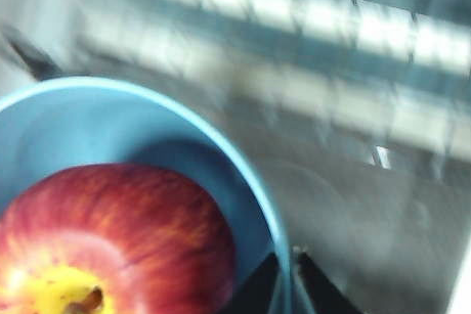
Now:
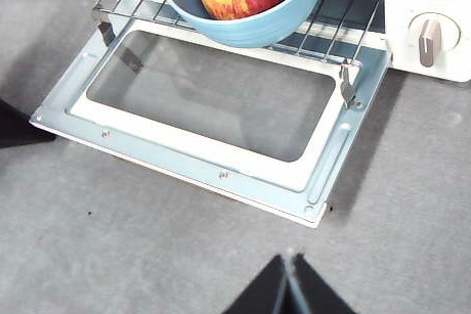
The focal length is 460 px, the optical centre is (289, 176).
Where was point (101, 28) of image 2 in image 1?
[24, 64]
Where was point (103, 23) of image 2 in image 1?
[24, 55]
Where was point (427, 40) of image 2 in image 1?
out of view
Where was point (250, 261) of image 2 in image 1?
out of view
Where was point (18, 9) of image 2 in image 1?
out of view
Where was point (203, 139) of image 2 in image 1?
hidden
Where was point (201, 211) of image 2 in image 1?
out of view
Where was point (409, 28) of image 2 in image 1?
out of view
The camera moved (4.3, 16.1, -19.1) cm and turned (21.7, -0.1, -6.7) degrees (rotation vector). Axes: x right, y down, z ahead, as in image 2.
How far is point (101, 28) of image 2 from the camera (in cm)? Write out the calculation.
In image 1: (24, 64)
Lens distortion: small
With the camera's turn undone = (24, 64) rotated by (-21.7, 0.1, 6.7) degrees = (38, 211)
Parallax in y = 211 - 28 = 183 px
Pixels from centre = 211 - 176 = 35 px
Depth = (focal length * move down - pixels from centre * move ahead) / parallax = (460 * 16.1 - 35 * (-19.1)) / 183 = (7406 - (-668.5)) / 183 = 8074.5 / 183 = 44.1 cm
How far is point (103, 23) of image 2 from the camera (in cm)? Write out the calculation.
In image 1: (24, 55)
Lens distortion: small
With the camera's turn undone = (24, 55) rotated by (-21.7, 0.1, 6.7) degrees = (40, 203)
Parallax in y = 203 - 23 = 180 px
Pixels from centre = 203 - 176 = 27 px
Depth = (focal length * move down - pixels from centre * move ahead) / parallax = (460 * 16.1 - 27 * (-19.1)) / 180 = (7406 - (-515.7)) / 180 = 7921.7 / 180 = 44.0 cm
